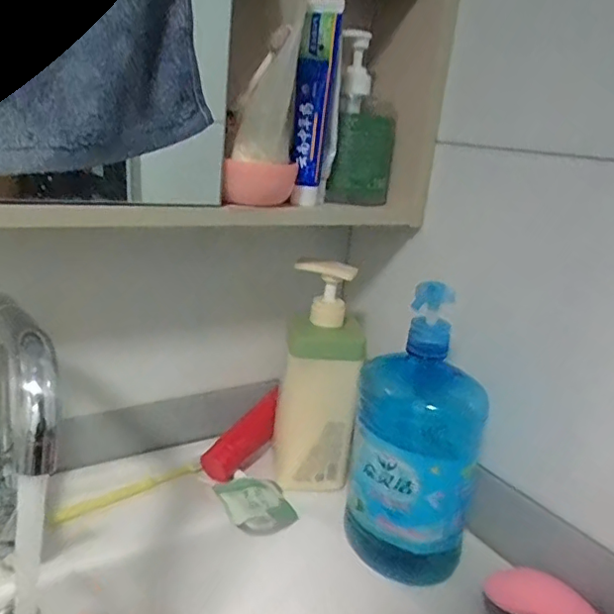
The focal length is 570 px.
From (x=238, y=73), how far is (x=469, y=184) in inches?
9.97

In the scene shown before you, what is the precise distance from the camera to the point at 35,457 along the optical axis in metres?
0.308

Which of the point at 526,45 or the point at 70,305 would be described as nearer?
the point at 526,45

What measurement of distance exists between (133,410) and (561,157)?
0.477 m

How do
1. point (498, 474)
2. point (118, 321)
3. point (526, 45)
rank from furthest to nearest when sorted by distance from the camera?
1. point (118, 321)
2. point (498, 474)
3. point (526, 45)

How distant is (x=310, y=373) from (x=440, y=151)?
0.259 m

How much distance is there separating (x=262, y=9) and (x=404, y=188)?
0.719 feet

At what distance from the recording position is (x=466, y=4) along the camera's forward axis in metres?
0.544

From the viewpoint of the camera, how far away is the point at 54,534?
501 millimetres

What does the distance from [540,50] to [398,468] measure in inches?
13.98

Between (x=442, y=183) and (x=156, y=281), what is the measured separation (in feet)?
1.045

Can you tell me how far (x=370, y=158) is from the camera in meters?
0.565

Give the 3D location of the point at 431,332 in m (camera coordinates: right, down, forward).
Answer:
(0.103, 0.021, 0.467)

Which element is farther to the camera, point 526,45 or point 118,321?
point 118,321

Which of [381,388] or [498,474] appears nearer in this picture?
[381,388]

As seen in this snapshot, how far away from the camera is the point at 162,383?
61.8 cm

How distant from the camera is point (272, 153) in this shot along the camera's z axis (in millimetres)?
465

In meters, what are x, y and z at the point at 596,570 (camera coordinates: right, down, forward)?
(0.240, 0.219, 0.469)

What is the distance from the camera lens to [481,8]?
52.1 centimetres

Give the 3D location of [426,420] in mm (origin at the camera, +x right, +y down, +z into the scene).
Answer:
(98, 93, 464)

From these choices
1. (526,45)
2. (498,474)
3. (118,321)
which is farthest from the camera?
(118,321)

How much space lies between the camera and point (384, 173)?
1.911 ft

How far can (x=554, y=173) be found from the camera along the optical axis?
1.602ft
